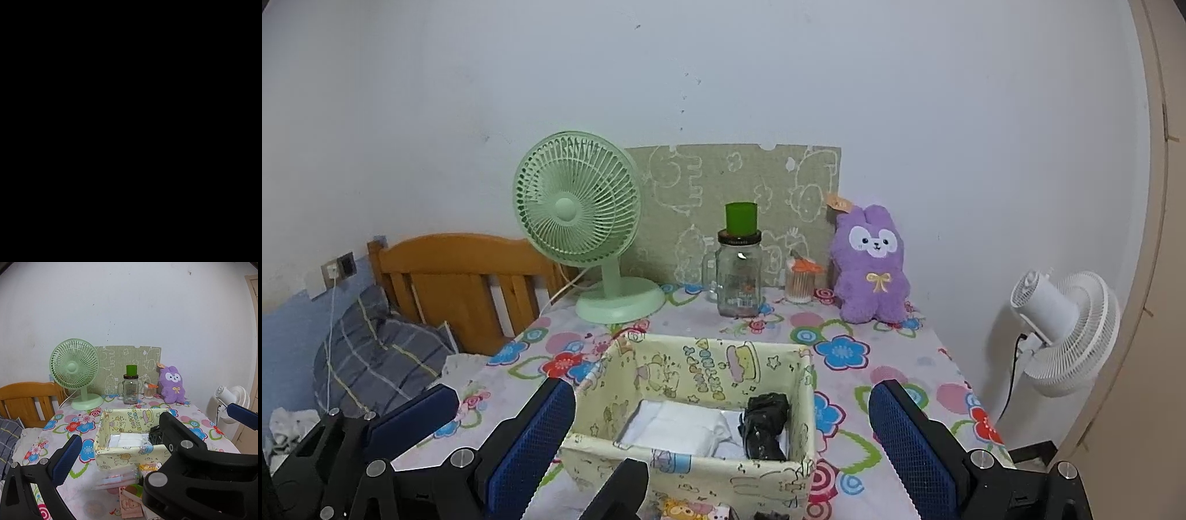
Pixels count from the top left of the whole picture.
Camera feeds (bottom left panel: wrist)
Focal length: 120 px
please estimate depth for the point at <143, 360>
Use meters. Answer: About 0.679 m from the camera.
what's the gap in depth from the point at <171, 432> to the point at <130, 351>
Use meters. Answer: 0.582 m behind.
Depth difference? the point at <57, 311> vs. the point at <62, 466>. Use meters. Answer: The point at <57, 311> is 0.453 m farther back.
